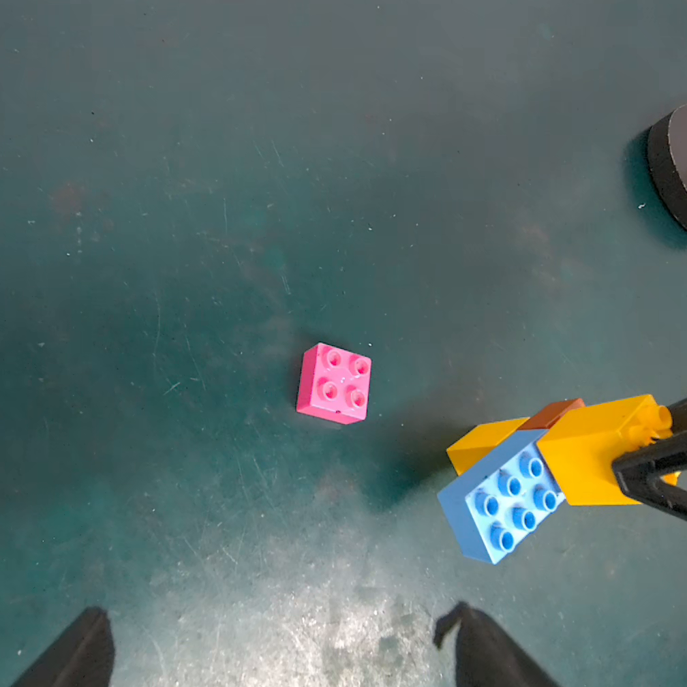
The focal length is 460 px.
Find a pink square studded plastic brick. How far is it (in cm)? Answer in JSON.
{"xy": [331, 392], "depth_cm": 22.8}
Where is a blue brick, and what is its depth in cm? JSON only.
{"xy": [495, 500], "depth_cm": 20.0}
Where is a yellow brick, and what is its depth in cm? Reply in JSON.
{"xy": [595, 435], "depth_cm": 19.1}
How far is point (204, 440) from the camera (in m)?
0.217
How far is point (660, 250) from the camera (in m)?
0.391
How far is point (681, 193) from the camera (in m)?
0.387
